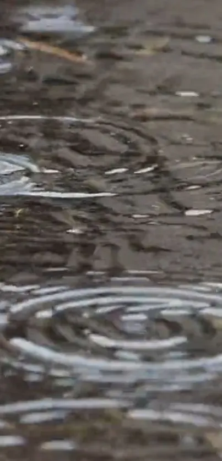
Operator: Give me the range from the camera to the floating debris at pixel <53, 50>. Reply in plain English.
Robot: The z-distance from the camera to the floating debris at pixel <53, 50> is 109 centimeters.
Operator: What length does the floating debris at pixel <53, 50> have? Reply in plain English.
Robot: A ruler laid along the floating debris at pixel <53, 50> would read about 5 centimeters.
